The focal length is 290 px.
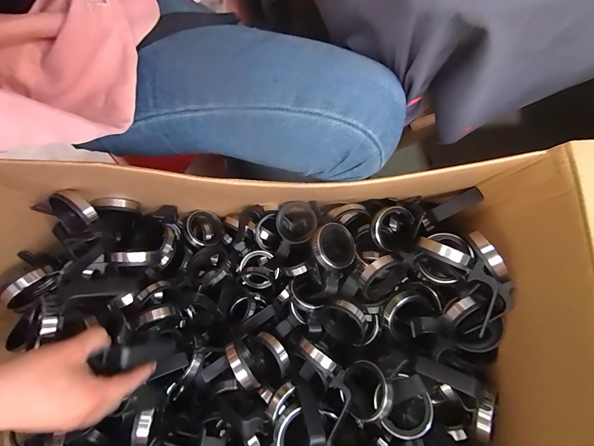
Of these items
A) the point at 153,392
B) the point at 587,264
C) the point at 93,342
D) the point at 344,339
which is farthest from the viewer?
the point at 344,339

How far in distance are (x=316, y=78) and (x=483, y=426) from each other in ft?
1.402

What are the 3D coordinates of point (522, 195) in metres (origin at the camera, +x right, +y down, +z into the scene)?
(0.267, -0.033, 0.345)

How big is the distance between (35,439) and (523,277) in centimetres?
59.1

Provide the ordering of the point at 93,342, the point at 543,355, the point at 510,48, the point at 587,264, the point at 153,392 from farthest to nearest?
the point at 153,392
the point at 543,355
the point at 93,342
the point at 587,264
the point at 510,48

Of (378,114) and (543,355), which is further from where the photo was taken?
(543,355)

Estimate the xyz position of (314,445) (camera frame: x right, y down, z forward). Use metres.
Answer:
(0.020, 0.261, 0.342)

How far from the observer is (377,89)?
0.244 metres

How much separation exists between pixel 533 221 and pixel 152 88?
0.433m

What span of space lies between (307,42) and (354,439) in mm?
501

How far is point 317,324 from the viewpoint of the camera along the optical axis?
1.516 feet

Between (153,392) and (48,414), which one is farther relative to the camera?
(153,392)

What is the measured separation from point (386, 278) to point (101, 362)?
36.9 cm

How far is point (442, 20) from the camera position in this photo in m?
0.198

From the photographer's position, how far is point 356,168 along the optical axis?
27.6 cm

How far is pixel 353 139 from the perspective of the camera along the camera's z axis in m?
0.251

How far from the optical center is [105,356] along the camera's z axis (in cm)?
32.2

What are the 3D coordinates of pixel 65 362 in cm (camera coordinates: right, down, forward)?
(-21.0, 12.6, 26.4)

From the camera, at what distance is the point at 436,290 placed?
1.408 feet

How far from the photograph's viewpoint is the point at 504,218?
372 millimetres

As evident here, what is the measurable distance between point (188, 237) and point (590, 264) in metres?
0.533

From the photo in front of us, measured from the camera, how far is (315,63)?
0.249 m

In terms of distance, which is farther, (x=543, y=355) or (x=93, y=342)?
(x=543, y=355)
